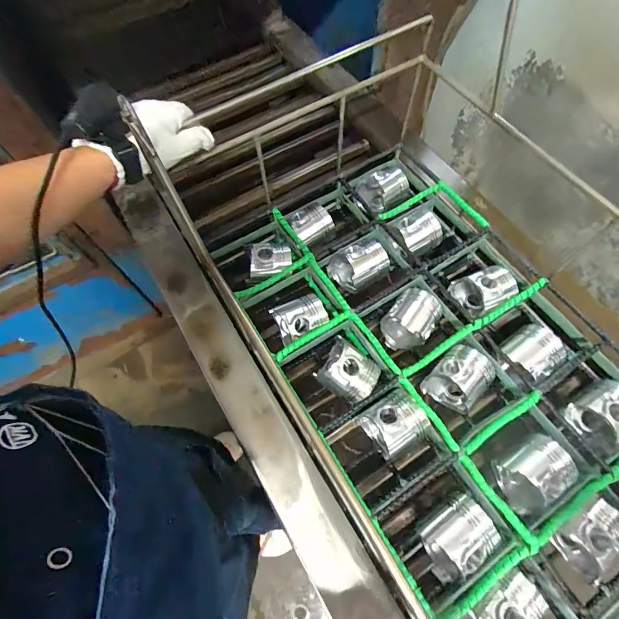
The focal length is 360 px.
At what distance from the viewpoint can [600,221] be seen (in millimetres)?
962

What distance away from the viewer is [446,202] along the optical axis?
721 millimetres

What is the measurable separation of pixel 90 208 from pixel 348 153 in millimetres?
588

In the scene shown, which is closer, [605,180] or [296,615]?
[605,180]

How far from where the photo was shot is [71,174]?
405mm

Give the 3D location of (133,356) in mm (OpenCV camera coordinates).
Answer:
(-672, 177, 1359)

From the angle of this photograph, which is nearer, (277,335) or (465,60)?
(277,335)

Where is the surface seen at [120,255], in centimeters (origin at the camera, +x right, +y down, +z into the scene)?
(-44.5, -12.6, 83.8)

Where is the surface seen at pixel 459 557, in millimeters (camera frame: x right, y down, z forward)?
(196, 323, 465)

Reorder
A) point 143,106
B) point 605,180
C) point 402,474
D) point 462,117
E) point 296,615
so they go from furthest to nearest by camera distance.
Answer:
point 462,117
point 296,615
point 605,180
point 402,474
point 143,106

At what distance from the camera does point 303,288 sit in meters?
0.72

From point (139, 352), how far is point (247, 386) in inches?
36.60

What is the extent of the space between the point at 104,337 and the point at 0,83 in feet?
2.78

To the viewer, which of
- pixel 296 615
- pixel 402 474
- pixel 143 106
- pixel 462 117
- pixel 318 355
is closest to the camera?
pixel 143 106

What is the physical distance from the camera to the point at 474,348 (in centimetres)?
59.0

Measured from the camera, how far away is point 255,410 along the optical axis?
57.8 centimetres

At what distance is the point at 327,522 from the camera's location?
0.52 meters

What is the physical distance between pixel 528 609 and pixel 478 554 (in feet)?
0.27

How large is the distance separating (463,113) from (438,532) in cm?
126.0

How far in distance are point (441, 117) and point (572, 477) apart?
3.841 ft

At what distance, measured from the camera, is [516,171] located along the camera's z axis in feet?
3.12

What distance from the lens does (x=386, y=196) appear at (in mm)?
739

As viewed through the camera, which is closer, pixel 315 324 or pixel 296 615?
pixel 315 324
